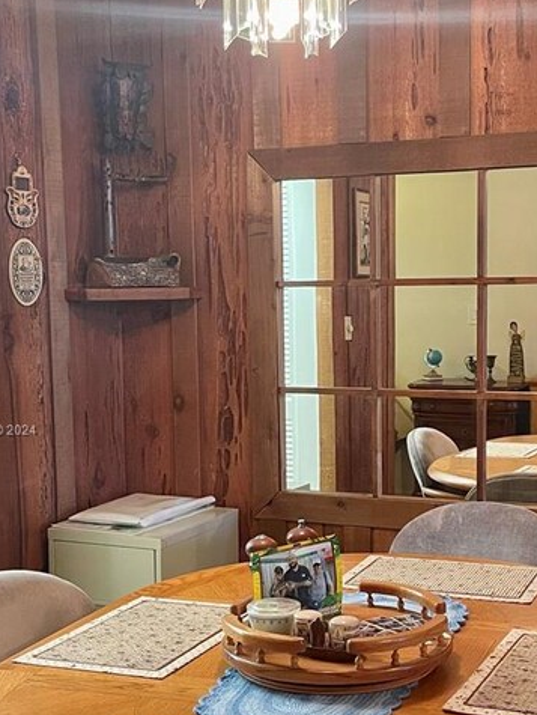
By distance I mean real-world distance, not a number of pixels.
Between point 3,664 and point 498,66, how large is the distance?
2154 mm

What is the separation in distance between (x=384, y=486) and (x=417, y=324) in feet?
1.66

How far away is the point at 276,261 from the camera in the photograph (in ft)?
11.7

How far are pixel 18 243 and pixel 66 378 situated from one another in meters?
0.46

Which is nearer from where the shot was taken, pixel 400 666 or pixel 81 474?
pixel 400 666

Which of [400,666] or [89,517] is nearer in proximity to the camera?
[400,666]

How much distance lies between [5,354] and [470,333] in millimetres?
1352

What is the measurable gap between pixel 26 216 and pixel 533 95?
1.49 meters

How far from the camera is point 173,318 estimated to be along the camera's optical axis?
374cm

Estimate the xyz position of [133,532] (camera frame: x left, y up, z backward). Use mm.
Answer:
(398, -514, -3365)

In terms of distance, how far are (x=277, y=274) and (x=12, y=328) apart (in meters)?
0.82

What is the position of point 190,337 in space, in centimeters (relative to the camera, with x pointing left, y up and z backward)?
(25, 6, -372)

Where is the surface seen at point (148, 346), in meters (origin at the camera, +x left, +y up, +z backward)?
(0.39, 0.03, -3.79)

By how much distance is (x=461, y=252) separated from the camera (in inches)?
133

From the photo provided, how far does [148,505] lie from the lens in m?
3.58

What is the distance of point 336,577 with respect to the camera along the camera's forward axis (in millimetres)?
1971

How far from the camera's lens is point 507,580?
93.7 inches

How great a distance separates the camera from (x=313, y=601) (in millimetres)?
1929

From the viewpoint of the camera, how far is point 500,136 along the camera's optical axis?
3241mm

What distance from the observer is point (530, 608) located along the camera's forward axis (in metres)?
2.18
